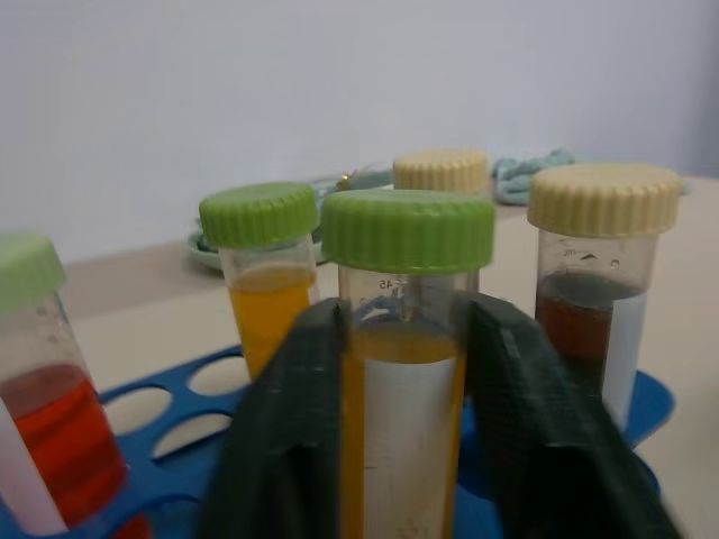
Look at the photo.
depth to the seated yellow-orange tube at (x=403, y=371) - 3.4 inches
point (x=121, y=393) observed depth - 6.7 inches
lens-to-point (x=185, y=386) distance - 6.6 inches
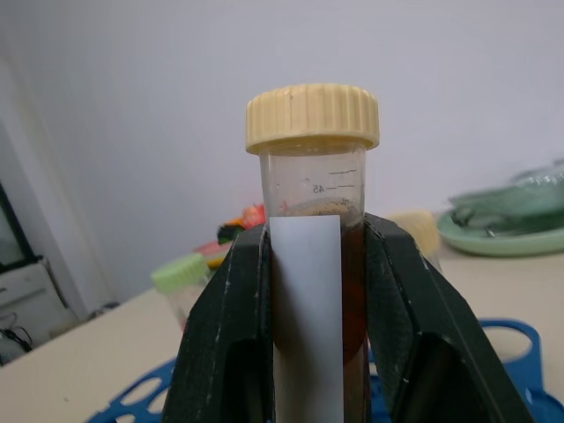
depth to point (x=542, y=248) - 12.3 inches
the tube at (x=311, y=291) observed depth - 3.0 inches
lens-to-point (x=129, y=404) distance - 8.5 inches
